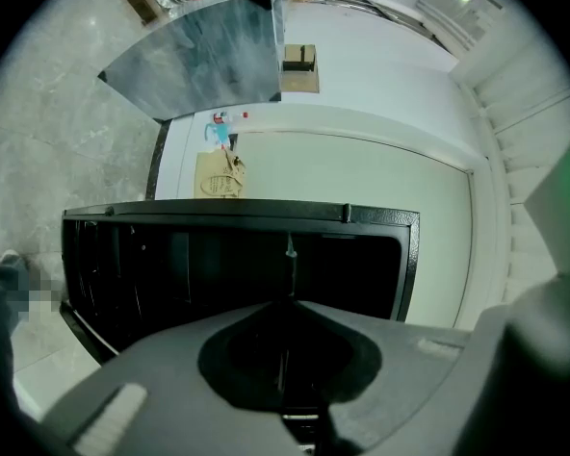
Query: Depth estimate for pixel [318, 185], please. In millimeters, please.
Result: 792
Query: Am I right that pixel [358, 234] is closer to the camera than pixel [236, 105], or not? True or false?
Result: true
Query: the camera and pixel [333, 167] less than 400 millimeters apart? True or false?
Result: false
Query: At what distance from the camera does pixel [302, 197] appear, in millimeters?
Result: 793
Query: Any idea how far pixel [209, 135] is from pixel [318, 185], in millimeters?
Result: 667
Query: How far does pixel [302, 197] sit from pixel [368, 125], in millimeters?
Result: 599
